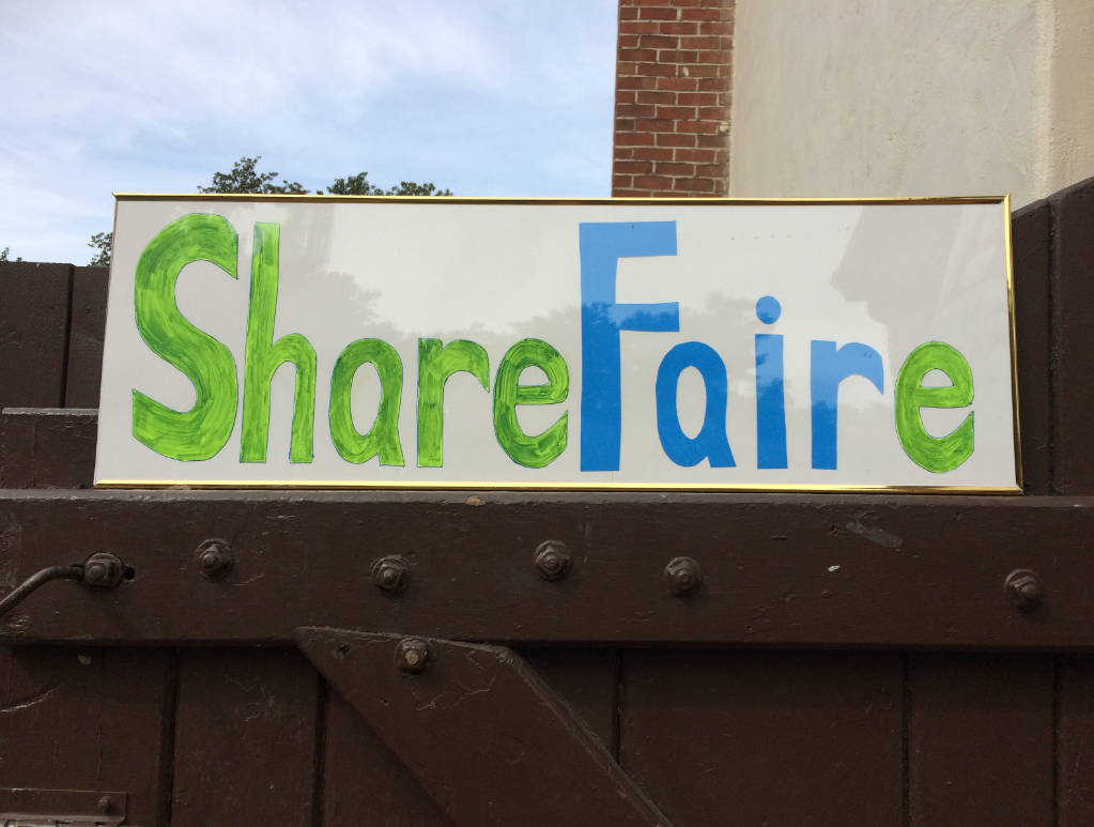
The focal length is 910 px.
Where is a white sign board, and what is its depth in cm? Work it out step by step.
Location: (561, 347)
Edge pixels: (108, 347), (1007, 347)
Size in pixels = 1007 − 108 = 899 px
Actual size ≈ 90.3 cm
Depth = focal length × actual size ÷ size in pixels = 910 × 90.3 ÷ 899 = 91.4 cm
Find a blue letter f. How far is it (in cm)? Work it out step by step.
Location: (611, 326)
Edge pixels: (592, 469), (628, 224)
Size in pixels = √((628 − 592)² + (469 − 224)²) = 248 px
Actual size ≈ 25.0 cm
Depth = focal length × actual size ÷ size in pixels = 910 × 25.0 ÷ 248 = 91.7 cm
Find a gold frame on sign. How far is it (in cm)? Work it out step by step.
Location: (574, 488)
Edge pixels: (102, 481), (1014, 337)
Size in pixels = √((1014 − 102)² + (481 − 337)²) = 923 px
Actual size ≈ 91.0 cm
Depth = focal length × actual size ÷ size in pixels = 910 × 91.0 ÷ 923 = 89.7 cm
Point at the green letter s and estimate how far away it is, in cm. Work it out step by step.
Location: (186, 340)
Edge pixels: (184, 215), (186, 460)
Size in pixels = √((186 − 184)² + (460 − 215)²) = 245 px
Actual size ≈ 24.6 cm
Depth = focal length × actual size ÷ size in pixels = 910 × 24.6 ÷ 245 = 91.4 cm
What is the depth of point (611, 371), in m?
0.908
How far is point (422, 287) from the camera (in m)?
0.921
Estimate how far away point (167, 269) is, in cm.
92.1
